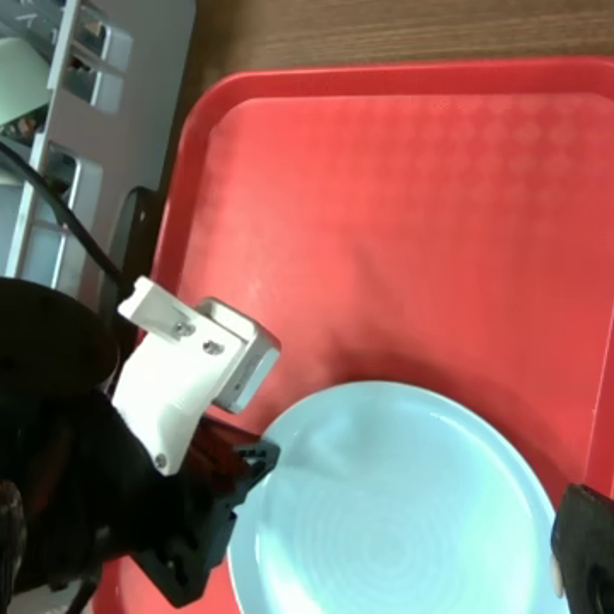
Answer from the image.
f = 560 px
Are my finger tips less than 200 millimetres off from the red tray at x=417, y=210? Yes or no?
No.

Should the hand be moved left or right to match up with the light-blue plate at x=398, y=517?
Going by the photo, right.

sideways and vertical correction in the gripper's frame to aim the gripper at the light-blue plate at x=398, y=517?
Move 6 centimetres right and 16 centimetres down.

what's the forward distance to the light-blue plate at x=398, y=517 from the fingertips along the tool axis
Approx. 16 centimetres.

